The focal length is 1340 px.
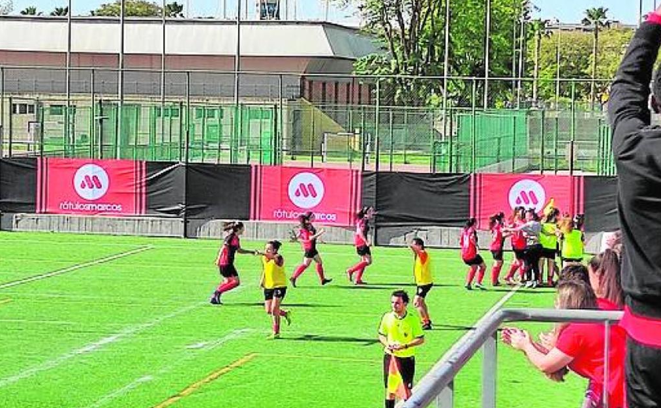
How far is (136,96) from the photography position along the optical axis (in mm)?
72696

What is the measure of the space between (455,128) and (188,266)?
1861 centimetres

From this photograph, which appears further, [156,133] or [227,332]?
[156,133]

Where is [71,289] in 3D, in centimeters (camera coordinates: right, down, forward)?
(-499, 165, 2593)

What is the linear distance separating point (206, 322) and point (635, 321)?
59.3 ft

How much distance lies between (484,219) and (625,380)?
30798mm

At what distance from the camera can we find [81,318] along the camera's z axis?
22015mm

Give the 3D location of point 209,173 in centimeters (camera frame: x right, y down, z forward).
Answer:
(-334, -83, 3715)

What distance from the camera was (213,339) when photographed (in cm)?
2010

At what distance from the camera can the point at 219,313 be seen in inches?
910

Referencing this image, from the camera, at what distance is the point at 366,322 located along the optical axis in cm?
2249

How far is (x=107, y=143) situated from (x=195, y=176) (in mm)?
8252

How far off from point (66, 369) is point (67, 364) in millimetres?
366

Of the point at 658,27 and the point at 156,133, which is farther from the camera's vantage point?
the point at 156,133

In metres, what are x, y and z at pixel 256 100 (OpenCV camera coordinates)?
(-3.89, -5.43, 70.26)

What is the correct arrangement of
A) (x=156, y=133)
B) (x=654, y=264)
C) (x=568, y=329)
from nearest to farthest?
(x=654, y=264)
(x=568, y=329)
(x=156, y=133)

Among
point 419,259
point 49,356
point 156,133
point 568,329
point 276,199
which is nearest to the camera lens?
point 568,329

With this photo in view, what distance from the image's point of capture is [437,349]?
777 inches

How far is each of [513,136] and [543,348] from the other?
39600mm

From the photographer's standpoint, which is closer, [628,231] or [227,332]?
[628,231]

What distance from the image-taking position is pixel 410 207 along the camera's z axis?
35.6 meters

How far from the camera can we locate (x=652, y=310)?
411 cm

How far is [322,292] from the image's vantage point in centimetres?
2667
